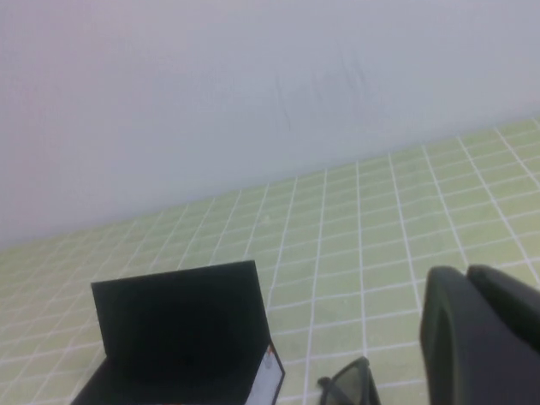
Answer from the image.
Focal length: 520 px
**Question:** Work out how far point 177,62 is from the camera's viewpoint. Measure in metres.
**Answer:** It's about 0.763 m away.

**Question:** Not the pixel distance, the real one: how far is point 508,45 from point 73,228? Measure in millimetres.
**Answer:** Roughly 746 mm.

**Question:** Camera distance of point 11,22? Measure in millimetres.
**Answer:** 778 mm, roughly.

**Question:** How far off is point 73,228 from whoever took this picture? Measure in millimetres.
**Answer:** 923 mm or so.

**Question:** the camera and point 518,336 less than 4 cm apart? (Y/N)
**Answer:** N

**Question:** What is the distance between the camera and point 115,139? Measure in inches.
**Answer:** It's 32.8 in away.

